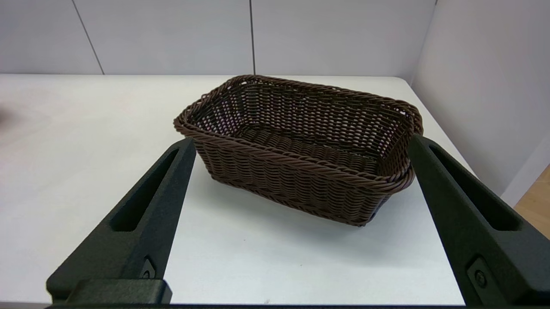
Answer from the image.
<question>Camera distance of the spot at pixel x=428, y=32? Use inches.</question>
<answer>22.0 inches from the camera.</answer>
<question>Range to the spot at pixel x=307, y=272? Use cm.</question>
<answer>Close to 26.7 centimeters.</answer>
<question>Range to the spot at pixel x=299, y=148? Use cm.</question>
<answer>I'd say 41.2 centimeters.</answer>
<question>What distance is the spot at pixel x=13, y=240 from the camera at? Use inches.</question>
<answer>Roughly 11.9 inches from the viewpoint.</answer>
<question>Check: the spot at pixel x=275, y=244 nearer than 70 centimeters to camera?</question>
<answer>Yep.</answer>
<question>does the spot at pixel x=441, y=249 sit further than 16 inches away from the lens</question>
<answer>Nope.</answer>
